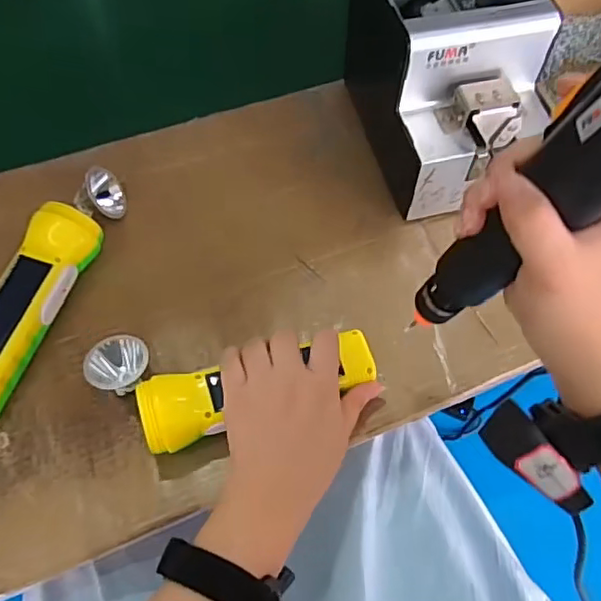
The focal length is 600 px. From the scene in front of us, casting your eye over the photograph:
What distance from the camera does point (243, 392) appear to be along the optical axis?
39.4 cm

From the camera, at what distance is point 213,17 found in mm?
1053

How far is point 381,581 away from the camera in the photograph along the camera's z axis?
16.70 inches

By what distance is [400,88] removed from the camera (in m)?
0.460

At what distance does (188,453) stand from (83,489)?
0.238 ft

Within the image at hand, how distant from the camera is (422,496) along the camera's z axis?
465 mm

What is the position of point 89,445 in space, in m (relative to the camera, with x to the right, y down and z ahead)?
(-0.148, 0.102, 0.430)

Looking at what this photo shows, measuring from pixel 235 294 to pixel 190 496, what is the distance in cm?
16.4

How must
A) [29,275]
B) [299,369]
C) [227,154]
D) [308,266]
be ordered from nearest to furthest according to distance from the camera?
[299,369]
[29,275]
[308,266]
[227,154]

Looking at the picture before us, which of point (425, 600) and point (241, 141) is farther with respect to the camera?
point (241, 141)

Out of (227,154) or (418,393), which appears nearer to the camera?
(418,393)

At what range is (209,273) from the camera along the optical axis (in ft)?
1.658

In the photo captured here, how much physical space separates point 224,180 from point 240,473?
27.6 cm

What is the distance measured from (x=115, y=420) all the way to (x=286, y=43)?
86.8 cm

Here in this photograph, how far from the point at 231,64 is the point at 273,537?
94.5 cm

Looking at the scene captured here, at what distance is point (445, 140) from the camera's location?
46.7 centimetres

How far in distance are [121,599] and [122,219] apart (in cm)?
29.5

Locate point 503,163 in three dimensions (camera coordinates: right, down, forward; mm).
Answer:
(94, -64, 274)

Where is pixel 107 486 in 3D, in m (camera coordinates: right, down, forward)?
(-0.131, 0.127, 0.416)

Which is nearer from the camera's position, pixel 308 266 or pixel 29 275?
pixel 29 275

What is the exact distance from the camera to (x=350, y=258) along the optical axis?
1.650ft

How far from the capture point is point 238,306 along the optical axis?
490 millimetres

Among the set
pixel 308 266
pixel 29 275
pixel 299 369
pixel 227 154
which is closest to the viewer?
pixel 299 369
